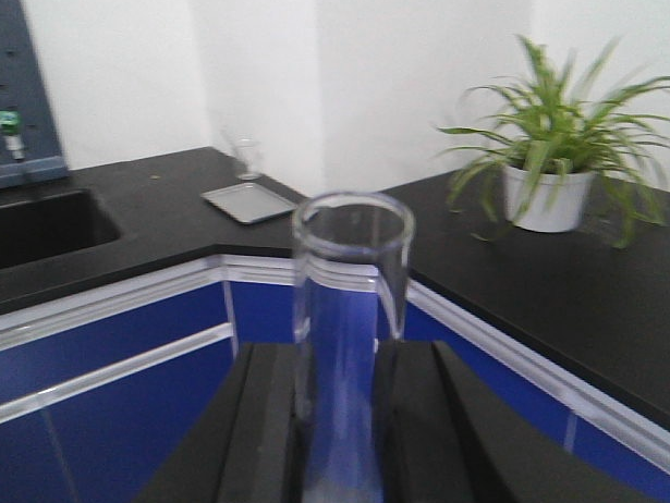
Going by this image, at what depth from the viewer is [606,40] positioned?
1.275 metres

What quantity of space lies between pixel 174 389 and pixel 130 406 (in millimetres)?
93

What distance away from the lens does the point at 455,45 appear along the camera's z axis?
1306 mm

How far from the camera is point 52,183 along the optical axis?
146.3 centimetres

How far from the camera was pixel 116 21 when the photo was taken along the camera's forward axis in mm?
1495

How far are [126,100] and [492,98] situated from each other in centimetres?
104.6

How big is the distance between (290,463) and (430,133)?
1342 mm

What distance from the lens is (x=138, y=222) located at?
3.930ft

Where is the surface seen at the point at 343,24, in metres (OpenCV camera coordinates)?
(0.018, -0.474, 1.113)

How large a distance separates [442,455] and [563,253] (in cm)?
99.3

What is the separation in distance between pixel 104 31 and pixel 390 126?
2.814 feet

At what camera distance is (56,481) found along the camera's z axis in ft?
3.604

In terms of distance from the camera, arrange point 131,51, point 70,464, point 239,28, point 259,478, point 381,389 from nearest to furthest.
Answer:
point 259,478 < point 381,389 < point 70,464 < point 239,28 < point 131,51

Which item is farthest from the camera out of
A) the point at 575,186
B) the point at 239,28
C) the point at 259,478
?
the point at 239,28

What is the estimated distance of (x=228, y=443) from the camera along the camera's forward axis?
0.279ft

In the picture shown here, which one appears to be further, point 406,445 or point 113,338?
point 113,338

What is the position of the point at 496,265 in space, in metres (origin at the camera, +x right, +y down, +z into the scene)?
(0.289, 0.024, 0.964)

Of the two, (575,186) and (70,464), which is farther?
(70,464)

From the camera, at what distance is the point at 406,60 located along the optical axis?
4.060 feet

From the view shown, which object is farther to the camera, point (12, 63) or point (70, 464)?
point (12, 63)

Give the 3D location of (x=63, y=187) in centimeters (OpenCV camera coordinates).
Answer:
(-71.4, -16.8, 142.8)

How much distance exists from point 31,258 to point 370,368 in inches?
59.06

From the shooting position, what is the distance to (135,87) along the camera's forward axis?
158.2 centimetres
